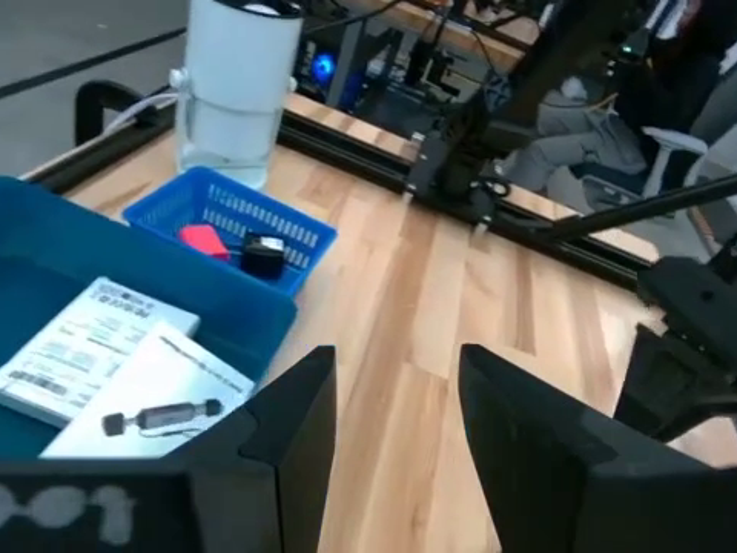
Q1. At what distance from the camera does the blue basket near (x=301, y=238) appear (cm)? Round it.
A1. 48 cm

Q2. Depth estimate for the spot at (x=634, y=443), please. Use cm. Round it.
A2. 6 cm

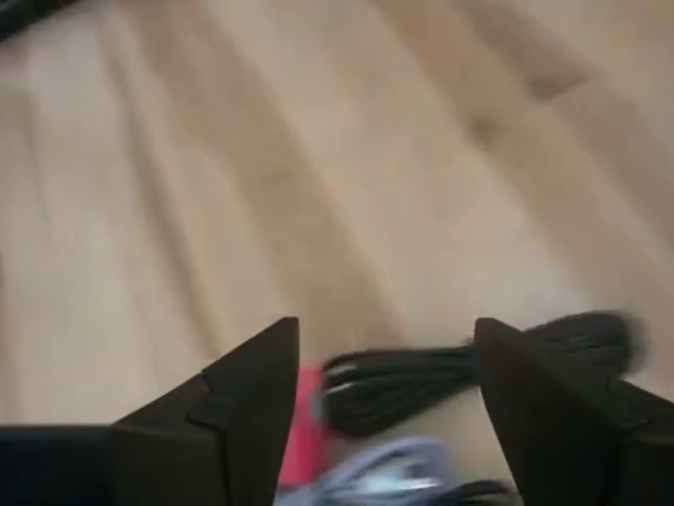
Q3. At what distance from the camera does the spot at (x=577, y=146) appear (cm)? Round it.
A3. 25 cm

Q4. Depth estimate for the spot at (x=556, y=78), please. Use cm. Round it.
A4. 26 cm

